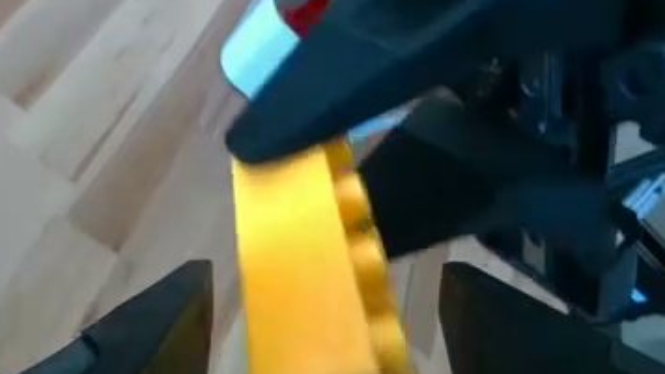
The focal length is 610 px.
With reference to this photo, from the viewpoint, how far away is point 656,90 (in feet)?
0.482

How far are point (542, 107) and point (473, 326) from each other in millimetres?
85

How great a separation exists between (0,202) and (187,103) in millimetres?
152

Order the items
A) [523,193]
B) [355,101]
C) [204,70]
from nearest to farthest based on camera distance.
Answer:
[355,101]
[523,193]
[204,70]

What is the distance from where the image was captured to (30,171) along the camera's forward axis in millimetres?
333

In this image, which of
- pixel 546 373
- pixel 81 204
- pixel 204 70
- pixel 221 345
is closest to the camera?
pixel 546 373

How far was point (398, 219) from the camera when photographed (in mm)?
165

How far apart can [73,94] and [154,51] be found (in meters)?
0.075

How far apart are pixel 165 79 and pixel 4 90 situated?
0.111 metres

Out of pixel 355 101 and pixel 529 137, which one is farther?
pixel 529 137

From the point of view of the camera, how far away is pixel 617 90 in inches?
5.98

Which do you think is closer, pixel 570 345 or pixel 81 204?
pixel 570 345

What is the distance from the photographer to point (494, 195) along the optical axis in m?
0.153

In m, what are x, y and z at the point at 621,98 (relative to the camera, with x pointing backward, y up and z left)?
(-0.152, 0.021, -0.069)

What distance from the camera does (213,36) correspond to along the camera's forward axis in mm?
467

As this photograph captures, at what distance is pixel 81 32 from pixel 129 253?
0.152 m

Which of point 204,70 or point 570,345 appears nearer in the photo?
point 570,345

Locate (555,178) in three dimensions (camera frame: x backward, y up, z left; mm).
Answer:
(-153, 2, -54)

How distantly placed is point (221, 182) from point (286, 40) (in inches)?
4.25

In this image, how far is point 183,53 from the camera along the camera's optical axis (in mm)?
441

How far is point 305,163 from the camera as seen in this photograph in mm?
127

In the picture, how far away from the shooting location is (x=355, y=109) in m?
0.130

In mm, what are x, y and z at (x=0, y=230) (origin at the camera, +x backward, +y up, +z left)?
(-311, -24, 179)
